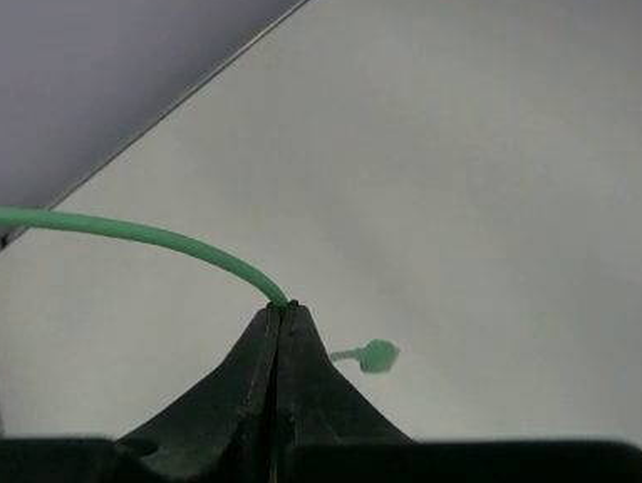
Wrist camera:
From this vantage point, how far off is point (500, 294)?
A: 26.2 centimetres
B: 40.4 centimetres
B
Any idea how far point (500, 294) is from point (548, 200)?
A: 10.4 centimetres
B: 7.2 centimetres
B
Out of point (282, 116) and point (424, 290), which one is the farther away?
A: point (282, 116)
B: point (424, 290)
A
